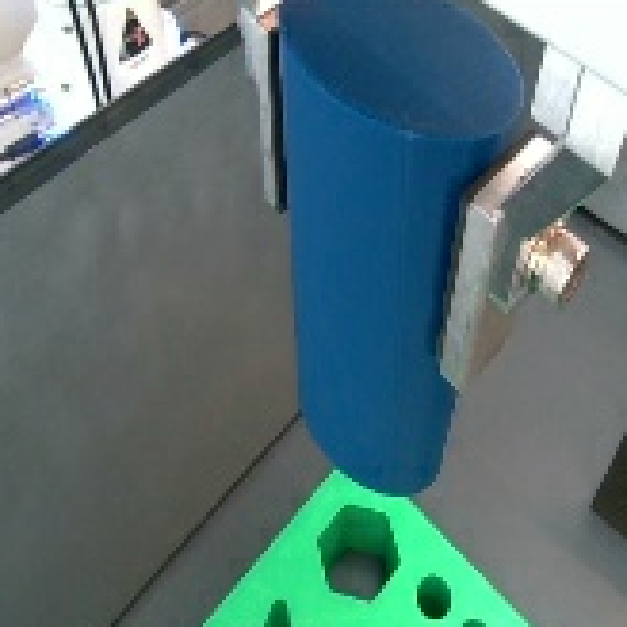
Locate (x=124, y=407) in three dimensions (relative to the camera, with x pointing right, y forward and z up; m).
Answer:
(-0.131, 0.420, -0.049)

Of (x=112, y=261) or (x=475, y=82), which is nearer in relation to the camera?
(x=475, y=82)

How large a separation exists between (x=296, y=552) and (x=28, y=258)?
0.22 meters

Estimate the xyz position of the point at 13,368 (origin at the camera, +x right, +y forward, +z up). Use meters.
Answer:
(-0.190, 0.387, -0.027)

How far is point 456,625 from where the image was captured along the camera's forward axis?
0.35m

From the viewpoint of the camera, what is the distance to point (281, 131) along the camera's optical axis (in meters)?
0.15

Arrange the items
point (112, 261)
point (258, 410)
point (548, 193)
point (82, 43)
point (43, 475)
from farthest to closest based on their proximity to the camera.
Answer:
point (82, 43), point (258, 410), point (112, 261), point (43, 475), point (548, 193)

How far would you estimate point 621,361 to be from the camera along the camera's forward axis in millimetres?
510

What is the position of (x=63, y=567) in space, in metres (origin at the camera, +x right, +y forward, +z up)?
(-0.166, 0.394, -0.127)

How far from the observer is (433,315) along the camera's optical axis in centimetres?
14.3

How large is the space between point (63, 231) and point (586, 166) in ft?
1.23

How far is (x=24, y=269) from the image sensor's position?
1.291ft

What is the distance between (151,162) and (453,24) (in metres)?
0.33

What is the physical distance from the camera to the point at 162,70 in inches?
18.22

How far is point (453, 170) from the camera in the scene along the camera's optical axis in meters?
0.12

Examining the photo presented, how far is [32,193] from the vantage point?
0.40m

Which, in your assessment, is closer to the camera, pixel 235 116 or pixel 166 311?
pixel 166 311

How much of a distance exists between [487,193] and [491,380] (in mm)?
413

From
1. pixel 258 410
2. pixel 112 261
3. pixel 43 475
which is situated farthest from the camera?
pixel 258 410

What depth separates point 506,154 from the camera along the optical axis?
0.396 ft

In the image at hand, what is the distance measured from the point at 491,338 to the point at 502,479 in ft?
1.15

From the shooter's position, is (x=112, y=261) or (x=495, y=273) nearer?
(x=495, y=273)

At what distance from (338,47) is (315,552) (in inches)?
11.65
